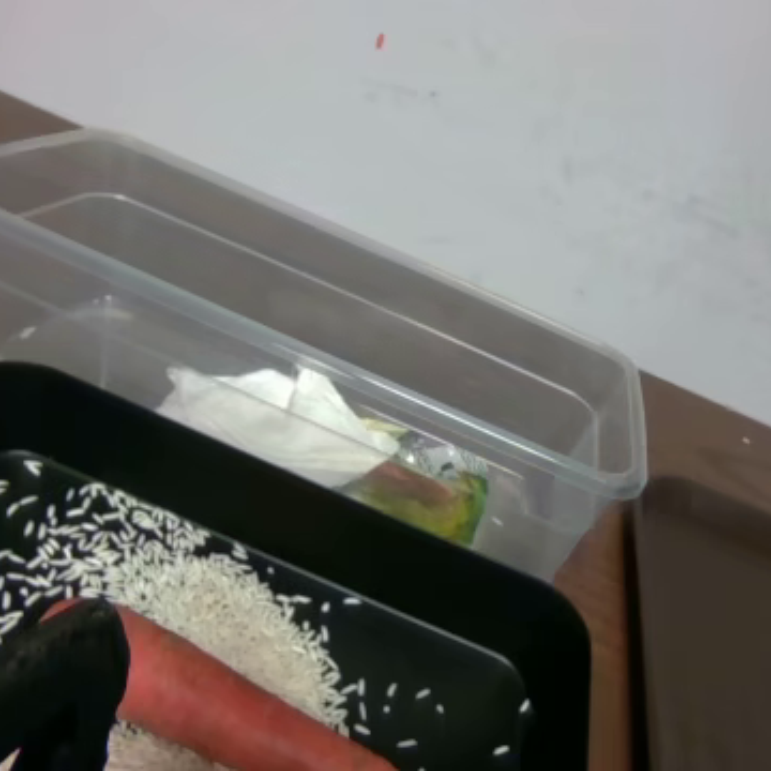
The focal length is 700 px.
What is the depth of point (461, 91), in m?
0.549
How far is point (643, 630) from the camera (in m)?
0.344
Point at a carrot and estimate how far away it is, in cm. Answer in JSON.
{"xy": [191, 699], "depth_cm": 21.3}
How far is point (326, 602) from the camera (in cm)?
29.6
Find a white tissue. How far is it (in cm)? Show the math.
Location: (283, 416)
Endpoints: (177, 366), (387, 459)
Apparent size = sqrt((387 - 177)**2 + (459 - 366)**2) = 230 px
Actual size ~ 10.0 cm
Depth = focal length * actual size / apparent size = 700 * 10.0 / 230 = 30.4 cm
